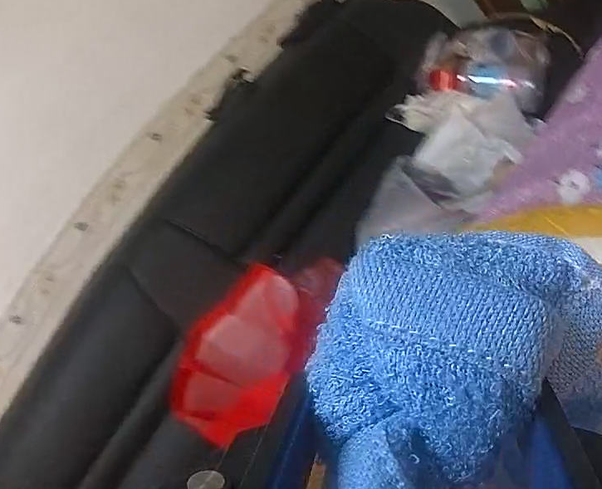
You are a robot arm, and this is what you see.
3D distance between the surface at (217,424) and the surface at (513,330) - 54 centimetres
3D distance between the surface at (522,100) and the surface at (455,15) - 77 centimetres
3D distance between the surface at (245,135) and the surface at (228,259) - 30 centimetres
the surface at (455,15) depth beyond the surface at (513,330) - 146 centimetres
viewer distance to the surface at (217,424) - 58 centimetres
the surface at (522,100) distance from lens - 96 centimetres
the surface at (228,259) camera distance - 110 centimetres
